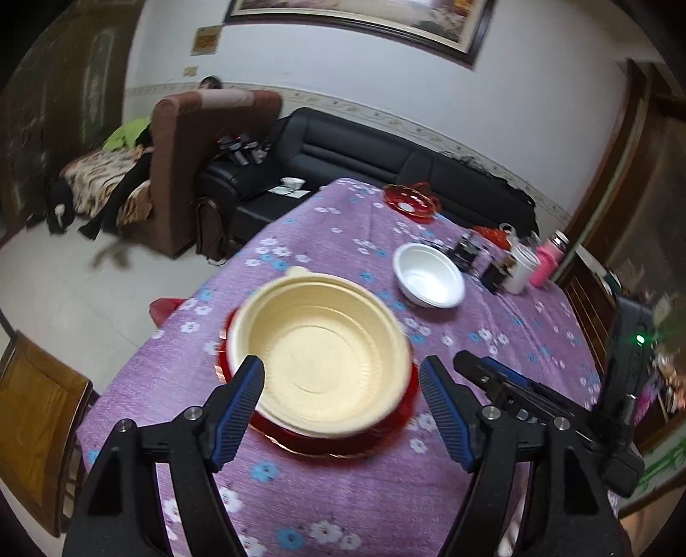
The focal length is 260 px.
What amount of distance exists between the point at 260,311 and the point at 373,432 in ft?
0.479

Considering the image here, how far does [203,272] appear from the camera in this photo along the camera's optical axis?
4.310 feet

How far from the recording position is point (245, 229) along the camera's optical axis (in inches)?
47.25

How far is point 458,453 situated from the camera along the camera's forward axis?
7.0 centimetres

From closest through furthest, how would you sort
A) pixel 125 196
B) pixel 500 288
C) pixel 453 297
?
pixel 453 297, pixel 500 288, pixel 125 196

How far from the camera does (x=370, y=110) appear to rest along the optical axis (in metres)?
1.460

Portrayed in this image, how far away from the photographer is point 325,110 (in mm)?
1515

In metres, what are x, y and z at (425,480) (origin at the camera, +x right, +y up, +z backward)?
(0.086, -0.199, -0.210)

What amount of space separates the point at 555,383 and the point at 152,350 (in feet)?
2.143

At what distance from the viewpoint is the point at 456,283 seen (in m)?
0.426

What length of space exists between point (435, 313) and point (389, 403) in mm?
266

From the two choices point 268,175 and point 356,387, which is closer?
point 356,387

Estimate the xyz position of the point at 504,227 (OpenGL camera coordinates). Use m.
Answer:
(1.015, 0.384, -1.398)

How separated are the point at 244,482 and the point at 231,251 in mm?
1331

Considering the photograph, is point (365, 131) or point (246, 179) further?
point (365, 131)

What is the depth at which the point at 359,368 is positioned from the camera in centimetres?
24.3

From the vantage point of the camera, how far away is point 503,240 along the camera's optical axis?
1.131 meters
